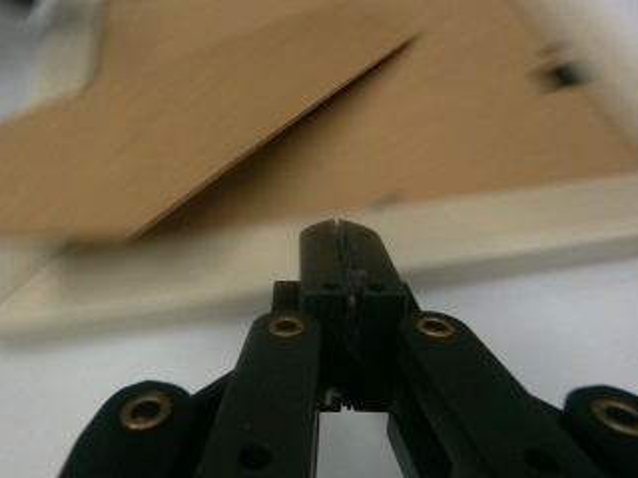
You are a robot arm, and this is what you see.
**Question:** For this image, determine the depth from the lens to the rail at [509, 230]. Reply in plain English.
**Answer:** The rail at [509, 230] appears at a camera distance of 6.4 inches.

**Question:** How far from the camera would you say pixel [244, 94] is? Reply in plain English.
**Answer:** As far as I can tell, pixel [244, 94] is 6.9 inches from the camera.

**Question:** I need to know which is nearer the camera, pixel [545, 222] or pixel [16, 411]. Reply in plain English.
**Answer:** The nearer to the camera, of pixel [545, 222] and pixel [16, 411], is pixel [16, 411].

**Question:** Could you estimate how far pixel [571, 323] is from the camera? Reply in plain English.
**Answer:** Pixel [571, 323] sits 5.7 inches from the camera.

